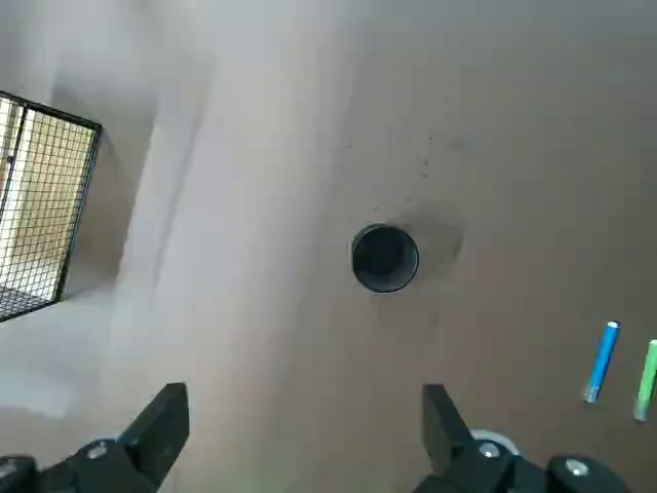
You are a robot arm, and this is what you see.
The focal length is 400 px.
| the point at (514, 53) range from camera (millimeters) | 582 |
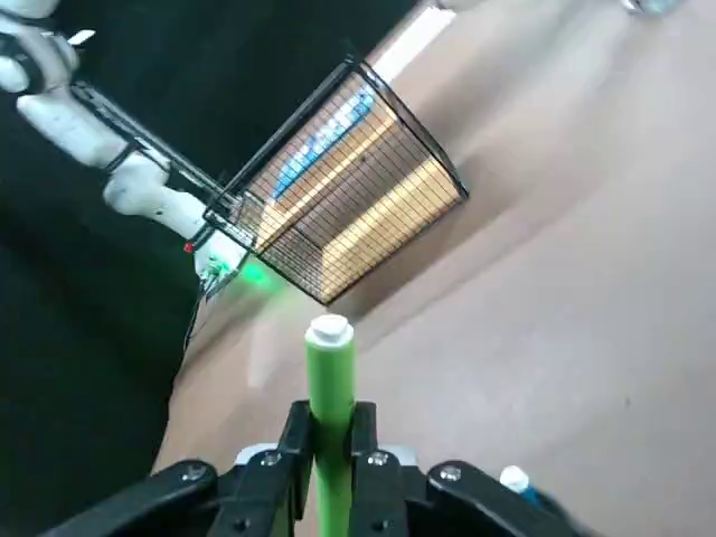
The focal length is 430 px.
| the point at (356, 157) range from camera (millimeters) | 581 |
